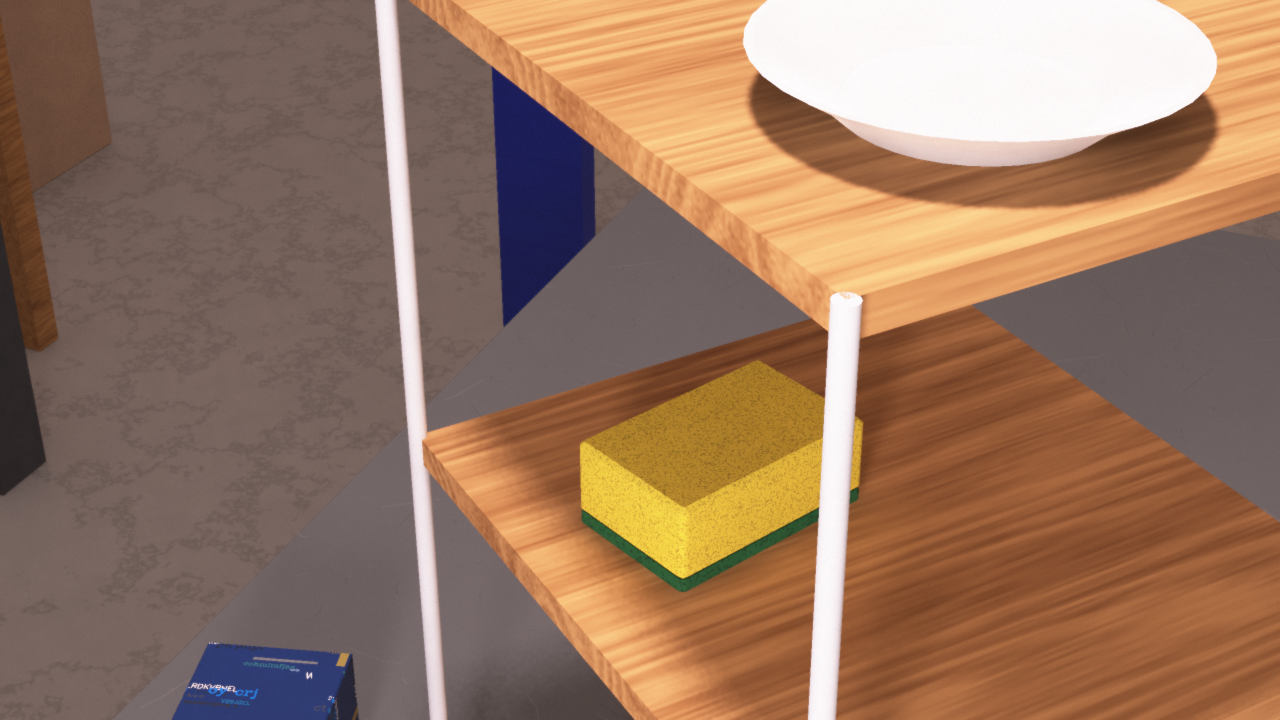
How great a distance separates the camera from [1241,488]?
1.247 meters

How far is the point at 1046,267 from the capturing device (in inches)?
21.98

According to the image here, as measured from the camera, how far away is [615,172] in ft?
12.362

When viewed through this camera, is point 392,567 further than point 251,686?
Yes

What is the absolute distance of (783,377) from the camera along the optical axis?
83.8cm

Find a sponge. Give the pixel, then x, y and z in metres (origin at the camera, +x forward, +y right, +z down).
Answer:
(710,475), at (0.776, 0.027, 0.045)

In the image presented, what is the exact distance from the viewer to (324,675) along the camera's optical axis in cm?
98.9

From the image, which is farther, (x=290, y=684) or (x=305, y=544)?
(x=305, y=544)

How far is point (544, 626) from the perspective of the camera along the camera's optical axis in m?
1.133

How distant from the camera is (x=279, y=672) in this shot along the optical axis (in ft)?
3.251

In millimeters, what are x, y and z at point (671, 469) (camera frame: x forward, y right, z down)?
(780, 12, 43)

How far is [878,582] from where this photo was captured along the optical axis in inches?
30.83

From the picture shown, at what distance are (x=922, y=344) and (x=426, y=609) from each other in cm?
26.3

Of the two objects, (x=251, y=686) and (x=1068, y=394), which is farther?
(x=251, y=686)

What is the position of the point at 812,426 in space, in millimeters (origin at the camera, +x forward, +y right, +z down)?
(806, 70, 27)

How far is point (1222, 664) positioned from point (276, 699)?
46.1cm

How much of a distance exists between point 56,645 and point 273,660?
1.697m

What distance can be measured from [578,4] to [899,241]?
20.3cm
